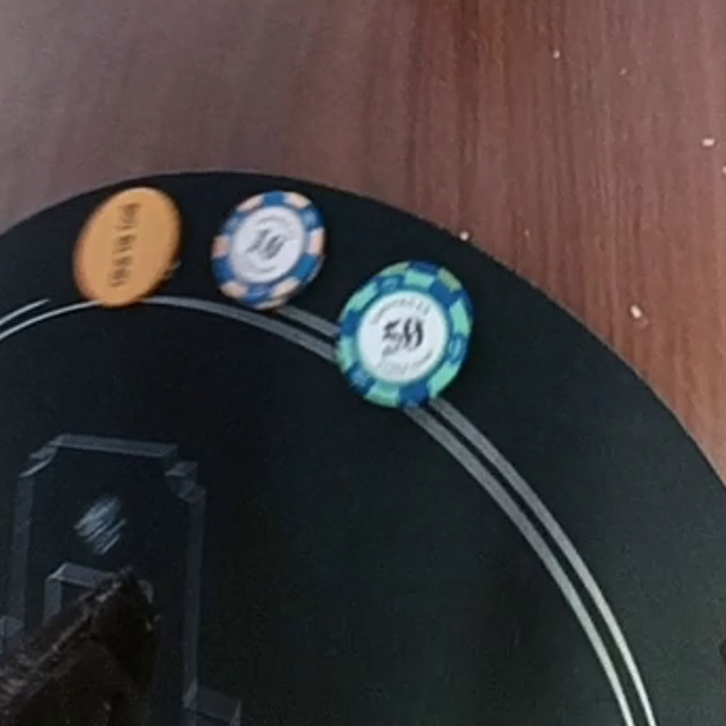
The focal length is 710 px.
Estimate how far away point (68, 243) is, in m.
0.28
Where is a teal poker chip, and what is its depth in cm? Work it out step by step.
Location: (408, 321)
Edges: (405, 262), (405, 406)
Span in the image = 406 − 262 = 144 px
Actual span ≈ 4.4 cm
Distance = focal length × actual span ÷ span in the image = 710 × 4.4 ÷ 144 = 21.7 cm
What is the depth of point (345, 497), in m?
0.21
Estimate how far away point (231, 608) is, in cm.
20.4
